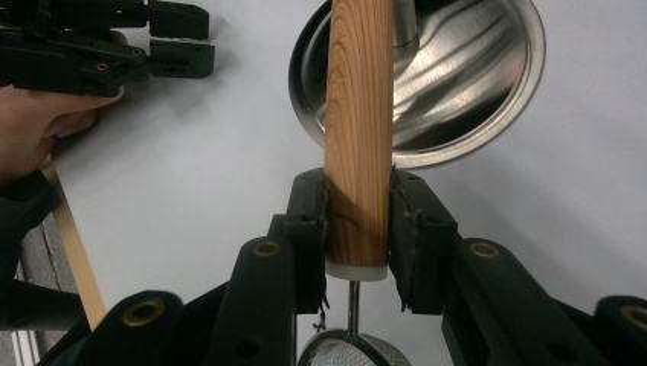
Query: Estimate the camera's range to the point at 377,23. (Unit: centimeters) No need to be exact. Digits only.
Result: 10
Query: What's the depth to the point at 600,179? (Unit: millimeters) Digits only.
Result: 152
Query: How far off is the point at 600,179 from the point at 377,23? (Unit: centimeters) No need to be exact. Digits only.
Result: 13
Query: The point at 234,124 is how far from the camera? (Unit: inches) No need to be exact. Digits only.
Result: 9
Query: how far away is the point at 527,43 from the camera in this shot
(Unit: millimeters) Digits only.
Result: 176
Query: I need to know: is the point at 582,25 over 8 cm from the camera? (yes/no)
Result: yes
